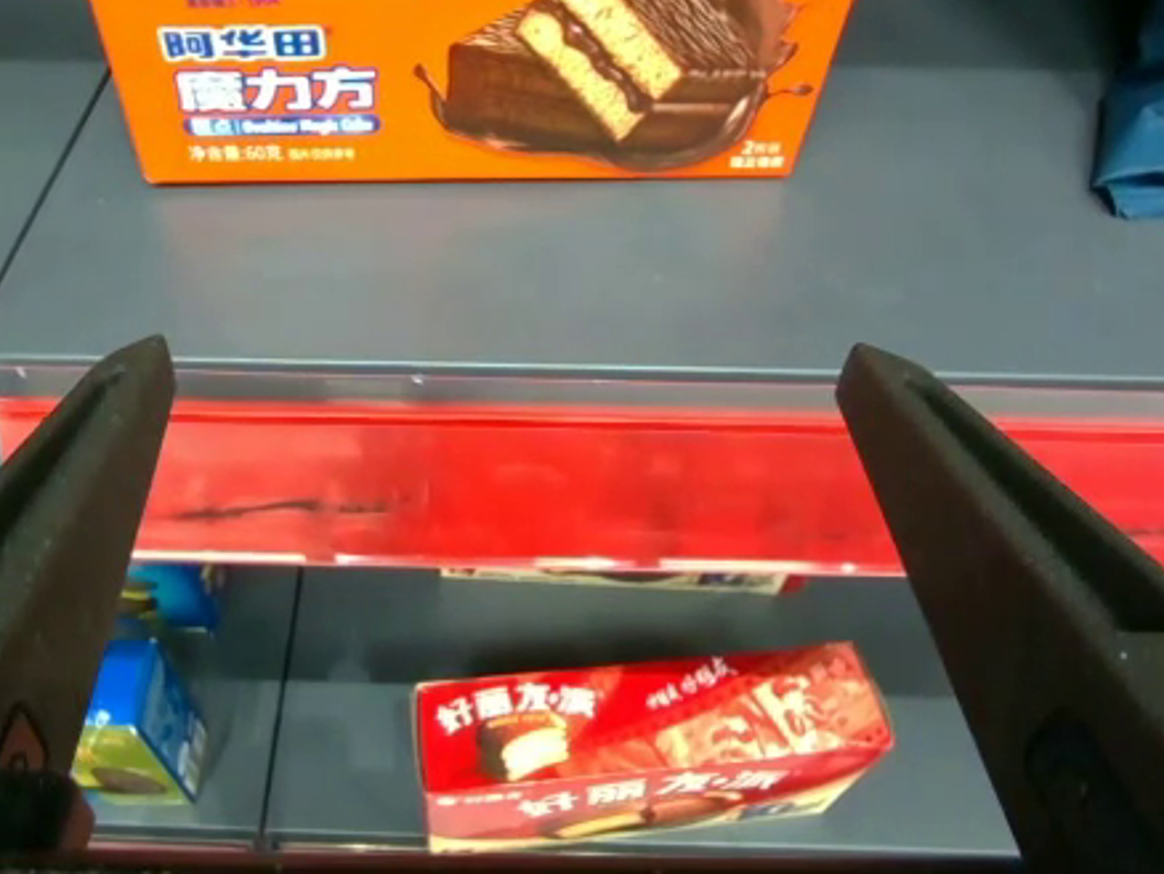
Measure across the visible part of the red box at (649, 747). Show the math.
Real span ≈ 23.8 cm
Edge pixels: (422, 770), (888, 724)
Span in the image = √((888 − 422)² + (770 − 724)²) = 468 px
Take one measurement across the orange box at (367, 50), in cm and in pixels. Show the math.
Real span ≈ 17.3 cm
Edge pixels: (110, 50), (833, 50)
Span in the image = 833 − 110 = 723 px
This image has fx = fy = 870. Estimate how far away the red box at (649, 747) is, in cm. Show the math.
Distance from the camera = focal length × real span / span in the image = 870 × 23.8 / 468 = 44.2 cm
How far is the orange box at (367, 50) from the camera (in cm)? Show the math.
Distance from the camera = focal length × real span / span in the image = 870 × 17.3 / 723 = 20.8 cm
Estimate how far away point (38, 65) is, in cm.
27.0
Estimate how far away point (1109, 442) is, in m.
0.19
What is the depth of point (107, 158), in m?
0.24
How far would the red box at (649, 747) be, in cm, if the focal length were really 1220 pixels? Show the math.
Distance from the camera = focal length × real span / span in the image = 1220 × 23.8 / 468 = 62.0 cm
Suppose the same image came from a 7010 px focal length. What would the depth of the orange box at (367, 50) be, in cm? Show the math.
Distance from the camera = focal length × real span / span in the image = 7010 × 17.3 / 723 = 167.7 cm
